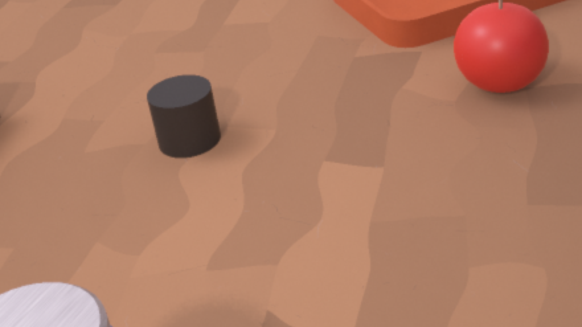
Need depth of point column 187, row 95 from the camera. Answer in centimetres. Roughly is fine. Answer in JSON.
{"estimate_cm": 60}

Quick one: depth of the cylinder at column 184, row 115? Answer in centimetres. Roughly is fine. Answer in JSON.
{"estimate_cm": 59}

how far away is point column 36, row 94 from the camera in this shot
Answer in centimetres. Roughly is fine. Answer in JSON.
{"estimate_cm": 72}

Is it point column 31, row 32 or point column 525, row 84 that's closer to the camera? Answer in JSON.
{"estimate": "point column 525, row 84"}

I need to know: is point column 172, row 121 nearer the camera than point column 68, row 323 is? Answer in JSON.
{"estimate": false}

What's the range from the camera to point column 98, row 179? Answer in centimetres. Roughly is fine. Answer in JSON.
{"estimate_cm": 60}

